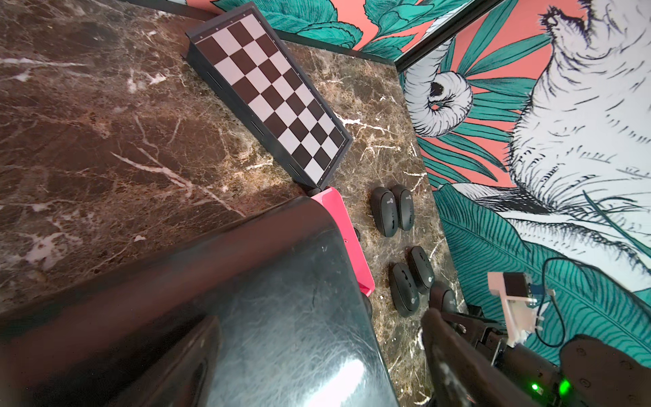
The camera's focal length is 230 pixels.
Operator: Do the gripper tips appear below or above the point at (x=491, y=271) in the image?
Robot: below
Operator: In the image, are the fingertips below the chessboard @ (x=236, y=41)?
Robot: yes
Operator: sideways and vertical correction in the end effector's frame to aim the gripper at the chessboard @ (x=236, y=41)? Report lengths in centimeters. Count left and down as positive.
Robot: (11.1, -12.4)
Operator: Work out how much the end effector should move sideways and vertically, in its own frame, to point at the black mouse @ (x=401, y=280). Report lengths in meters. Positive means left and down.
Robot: (-0.155, 0.239)
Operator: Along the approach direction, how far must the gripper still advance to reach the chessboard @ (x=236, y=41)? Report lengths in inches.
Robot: 11.6
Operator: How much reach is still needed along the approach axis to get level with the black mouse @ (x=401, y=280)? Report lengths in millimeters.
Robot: 257
